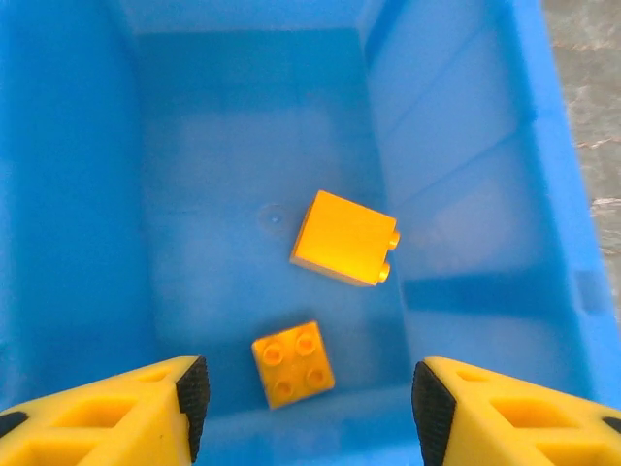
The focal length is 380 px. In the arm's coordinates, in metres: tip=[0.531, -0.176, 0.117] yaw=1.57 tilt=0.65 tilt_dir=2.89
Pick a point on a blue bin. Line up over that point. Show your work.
Blue bin: at (78, 193)
Spot straight below the gripper: (278, 339)
Gap right in the picture ≈ -0.067 m
Gap up in the picture ≈ 0.051 m
Picture right, in the arm's axes = (cos(yaw), sin(yaw)) = (cos(1.57), sin(1.57)) = (0.001, 1.000)
Picture up, in the arm's axes = (-sin(yaw), cos(yaw)) = (-1.000, 0.001)
Move = gap right × picture right + gap up × picture up = -0.067 × (0.001, 1.000) + 0.051 × (-1.000, 0.001) = (-0.051, -0.067) m
Target = tip + move = (0.531, -0.176) + (-0.051, -0.067) = (0.480, -0.243) m
Length of the move = √((-0.051)² + (-0.067)²) = 0.084 m
Lined up before the move (within 0.02 m)? 0.084 ≥ 0.02, so no
